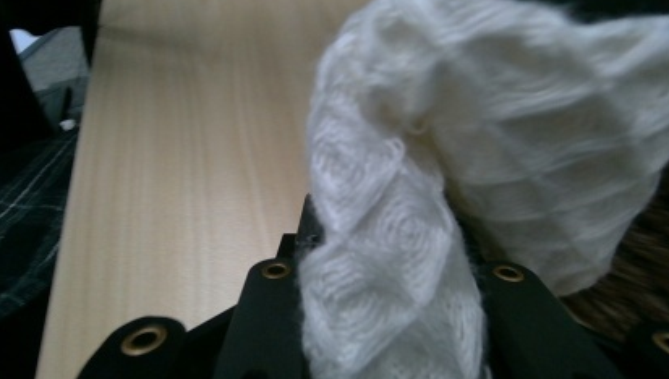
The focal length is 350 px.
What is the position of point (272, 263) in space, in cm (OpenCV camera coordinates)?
(-1.4, 1.7, 8.0)

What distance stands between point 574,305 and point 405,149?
84mm

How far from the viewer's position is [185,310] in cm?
12.8

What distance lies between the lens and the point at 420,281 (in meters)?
0.060

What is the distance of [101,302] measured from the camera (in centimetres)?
13.1

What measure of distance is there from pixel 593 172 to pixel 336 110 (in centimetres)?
5.5

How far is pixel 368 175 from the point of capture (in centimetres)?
7.2

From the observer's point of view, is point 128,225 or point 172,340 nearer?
point 172,340

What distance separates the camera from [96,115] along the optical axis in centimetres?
18.3

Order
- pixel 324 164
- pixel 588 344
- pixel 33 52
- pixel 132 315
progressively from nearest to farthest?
pixel 588 344 < pixel 324 164 < pixel 132 315 < pixel 33 52

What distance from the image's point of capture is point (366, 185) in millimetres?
71

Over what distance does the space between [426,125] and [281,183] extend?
93 mm

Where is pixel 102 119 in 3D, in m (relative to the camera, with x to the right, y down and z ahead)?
(-0.120, -0.036, 0.181)

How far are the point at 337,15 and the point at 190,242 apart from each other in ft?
0.537

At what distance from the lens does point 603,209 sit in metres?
0.075

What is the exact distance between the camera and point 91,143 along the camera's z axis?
0.173 meters

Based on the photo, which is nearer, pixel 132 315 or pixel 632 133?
pixel 632 133

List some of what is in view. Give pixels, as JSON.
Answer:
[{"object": "white knitted cloth", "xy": [446, 182]}]
